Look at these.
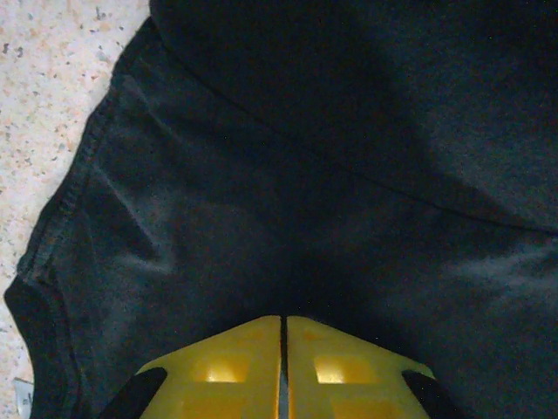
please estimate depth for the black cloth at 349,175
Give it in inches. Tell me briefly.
Roughly 4.5 in.
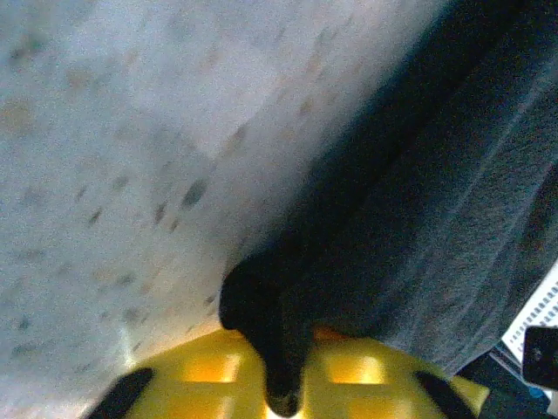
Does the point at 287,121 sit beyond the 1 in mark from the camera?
yes
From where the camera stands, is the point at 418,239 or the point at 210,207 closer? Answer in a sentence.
The point at 210,207 is closer.
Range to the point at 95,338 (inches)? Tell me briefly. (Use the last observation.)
2.4 in, roughly.
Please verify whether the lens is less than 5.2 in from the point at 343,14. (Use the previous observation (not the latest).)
yes
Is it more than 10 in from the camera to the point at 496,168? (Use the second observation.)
no
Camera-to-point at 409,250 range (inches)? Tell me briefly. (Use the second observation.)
3.6 in or so.
